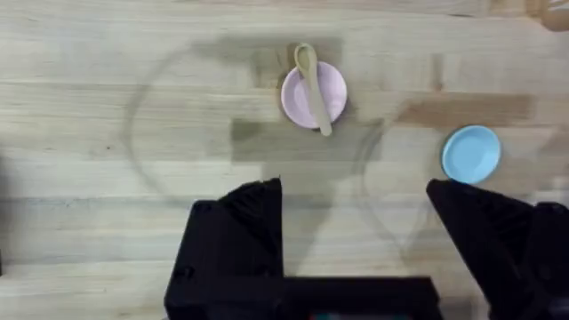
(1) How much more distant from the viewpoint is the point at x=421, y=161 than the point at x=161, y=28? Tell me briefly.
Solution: It's 0.069 m deeper.
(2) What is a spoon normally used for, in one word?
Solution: Eating
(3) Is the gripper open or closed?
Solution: The gripper is open, with a wide gap between its black fingers.
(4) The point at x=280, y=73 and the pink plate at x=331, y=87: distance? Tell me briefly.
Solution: 0.064 m or so.
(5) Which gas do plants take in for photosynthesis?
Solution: Carbon dioxide
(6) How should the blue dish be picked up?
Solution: Grip it gently by its rim and keep it level.
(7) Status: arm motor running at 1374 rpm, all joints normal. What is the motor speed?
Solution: 1374 rpm
